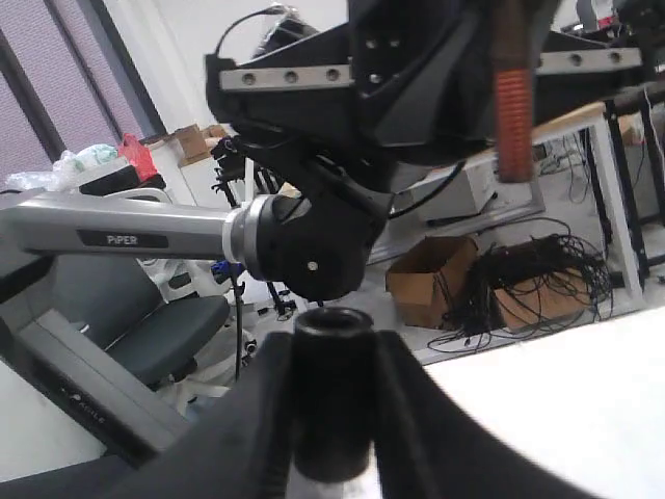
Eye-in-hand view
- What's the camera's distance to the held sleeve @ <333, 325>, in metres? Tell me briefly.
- The held sleeve @ <333, 325> sits 0.107 m from the camera.
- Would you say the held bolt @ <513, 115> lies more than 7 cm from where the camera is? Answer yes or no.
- Yes.
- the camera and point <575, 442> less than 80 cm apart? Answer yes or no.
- Yes.
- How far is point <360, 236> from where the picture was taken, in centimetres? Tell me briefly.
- The z-distance from the camera to point <360, 236> is 29.3 cm.
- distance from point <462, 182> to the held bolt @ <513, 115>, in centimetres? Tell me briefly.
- The actual distance between point <462, 182> and the held bolt @ <513, 115> is close to 302.8 cm.
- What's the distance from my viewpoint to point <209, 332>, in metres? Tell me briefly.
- Measured from the camera, point <209, 332> is 2.073 m away.
